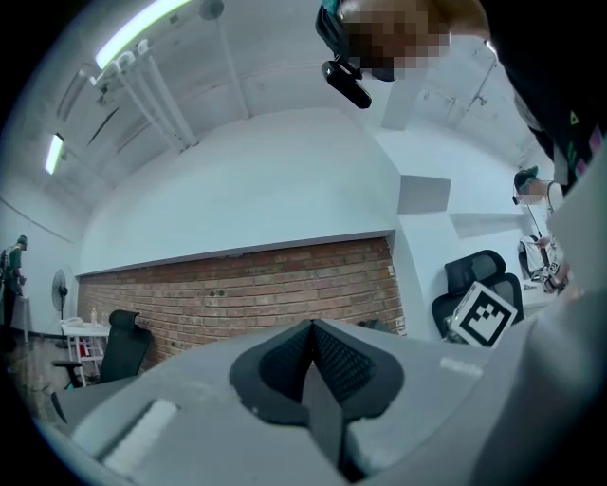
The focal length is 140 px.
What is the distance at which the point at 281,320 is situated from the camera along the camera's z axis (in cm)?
71.5

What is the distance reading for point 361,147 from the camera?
986 millimetres

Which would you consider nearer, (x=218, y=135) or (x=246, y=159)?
(x=246, y=159)

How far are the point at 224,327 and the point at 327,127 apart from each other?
5.807 feet

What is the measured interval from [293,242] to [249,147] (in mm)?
968

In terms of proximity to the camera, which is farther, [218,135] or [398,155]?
[218,135]

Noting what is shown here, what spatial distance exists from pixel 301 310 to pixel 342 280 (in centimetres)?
28.3

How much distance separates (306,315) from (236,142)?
1532 millimetres

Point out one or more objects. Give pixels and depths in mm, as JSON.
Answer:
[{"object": "brick wall", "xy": [238, 286], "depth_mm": 789}]

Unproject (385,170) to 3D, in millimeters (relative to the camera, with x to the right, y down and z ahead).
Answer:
(451, -422, 699)

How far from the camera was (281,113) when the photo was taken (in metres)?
1.279

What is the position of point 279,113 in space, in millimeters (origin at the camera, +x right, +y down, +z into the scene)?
(-306, -1504, 1284)

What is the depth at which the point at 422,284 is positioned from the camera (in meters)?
0.553

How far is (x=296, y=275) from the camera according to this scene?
0.795 m

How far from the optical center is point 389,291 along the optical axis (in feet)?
2.400

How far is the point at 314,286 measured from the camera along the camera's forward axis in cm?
77.1

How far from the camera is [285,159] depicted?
949mm

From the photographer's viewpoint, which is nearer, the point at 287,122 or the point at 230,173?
the point at 230,173
